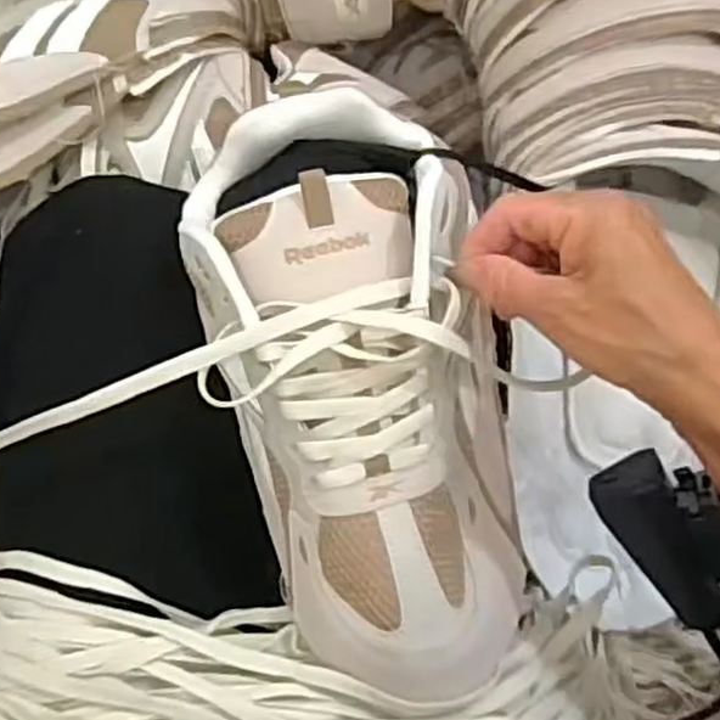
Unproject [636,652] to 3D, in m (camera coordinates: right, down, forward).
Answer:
(0.203, 0.217, 0.683)

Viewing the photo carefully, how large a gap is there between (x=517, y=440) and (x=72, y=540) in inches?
9.80

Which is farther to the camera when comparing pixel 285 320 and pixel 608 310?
pixel 285 320

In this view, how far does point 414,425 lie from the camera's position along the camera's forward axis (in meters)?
0.384

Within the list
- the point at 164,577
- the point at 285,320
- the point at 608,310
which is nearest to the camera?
the point at 608,310

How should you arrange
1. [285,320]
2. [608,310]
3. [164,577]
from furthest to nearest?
[164,577] → [285,320] → [608,310]

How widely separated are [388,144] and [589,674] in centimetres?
25.9

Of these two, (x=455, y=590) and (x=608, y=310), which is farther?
(x=455, y=590)

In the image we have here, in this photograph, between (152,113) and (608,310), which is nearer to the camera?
(608,310)

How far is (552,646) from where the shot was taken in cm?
41.2

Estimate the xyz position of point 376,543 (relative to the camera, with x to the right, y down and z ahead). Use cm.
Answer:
(0.6, 7.6, 37.1)

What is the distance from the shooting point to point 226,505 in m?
0.482

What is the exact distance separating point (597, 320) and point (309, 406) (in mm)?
122

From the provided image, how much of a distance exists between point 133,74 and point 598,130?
25.0 cm

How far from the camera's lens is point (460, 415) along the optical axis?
0.412 meters

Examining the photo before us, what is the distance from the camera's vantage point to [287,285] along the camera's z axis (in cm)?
37.5

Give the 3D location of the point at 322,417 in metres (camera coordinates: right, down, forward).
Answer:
(-0.017, 0.024, 0.376)

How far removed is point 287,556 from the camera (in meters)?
0.401

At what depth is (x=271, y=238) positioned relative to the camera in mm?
377

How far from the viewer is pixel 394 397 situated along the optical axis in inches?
15.02

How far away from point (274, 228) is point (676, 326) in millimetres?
165

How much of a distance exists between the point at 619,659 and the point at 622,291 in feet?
1.444

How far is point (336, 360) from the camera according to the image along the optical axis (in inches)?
14.78
